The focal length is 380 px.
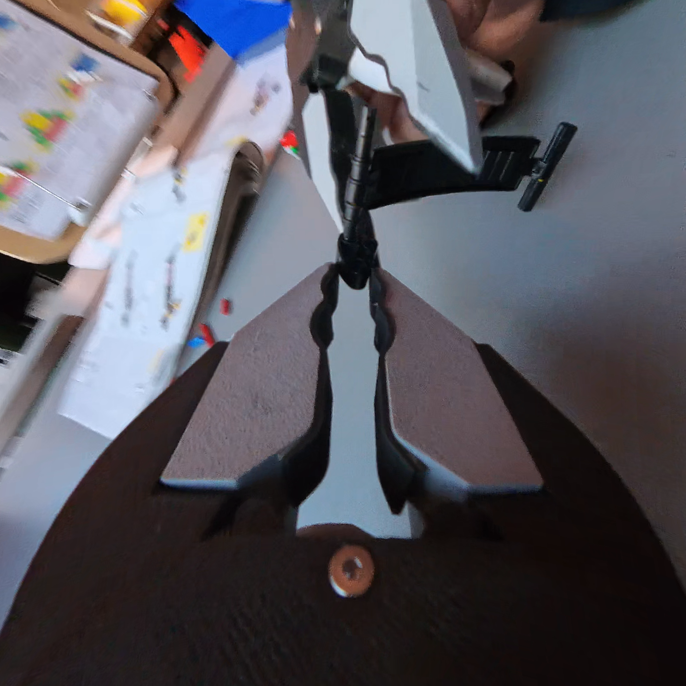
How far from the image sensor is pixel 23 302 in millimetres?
1885

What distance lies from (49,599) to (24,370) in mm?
641

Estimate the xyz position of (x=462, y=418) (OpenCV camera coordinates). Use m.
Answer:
(0.024, 0.014, 0.077)

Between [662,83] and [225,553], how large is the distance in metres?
0.26

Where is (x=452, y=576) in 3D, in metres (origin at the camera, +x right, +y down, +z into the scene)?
(0.014, 0.030, 0.052)

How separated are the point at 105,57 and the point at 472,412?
2.253ft

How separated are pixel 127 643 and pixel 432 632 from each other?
0.04 m

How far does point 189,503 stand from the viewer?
0.214ft

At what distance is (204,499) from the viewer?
0.217 feet

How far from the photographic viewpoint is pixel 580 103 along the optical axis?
19.4cm

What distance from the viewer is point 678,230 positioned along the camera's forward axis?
0.481ft

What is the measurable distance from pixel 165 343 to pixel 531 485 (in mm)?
332

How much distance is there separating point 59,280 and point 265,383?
2.38 m

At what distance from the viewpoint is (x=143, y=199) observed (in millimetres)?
424

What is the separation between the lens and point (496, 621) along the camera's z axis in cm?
4.8

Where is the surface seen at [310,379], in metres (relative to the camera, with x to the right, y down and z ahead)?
(-0.007, 0.007, 0.085)

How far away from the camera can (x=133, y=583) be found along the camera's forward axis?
5.3 centimetres

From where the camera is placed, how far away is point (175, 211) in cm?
37.9
